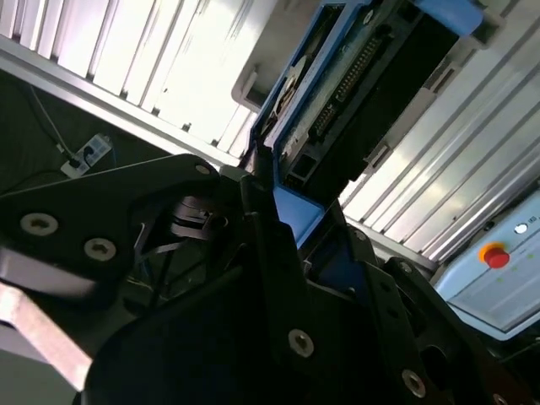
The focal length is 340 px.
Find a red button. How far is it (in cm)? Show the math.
Position in the image: (495, 256)
Opposite edges: (488, 250), (504, 265)
Span in pixels = √((504 − 488)² + (265 − 250)²) = 22 px
Real span ≈ 2.9 cm
Distance from the camera = focal length × real span / span in pixels = 340 × 2.9 / 22 = 44.8 cm
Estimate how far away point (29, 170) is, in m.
1.32
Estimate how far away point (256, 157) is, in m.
0.14
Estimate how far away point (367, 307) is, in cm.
8.7
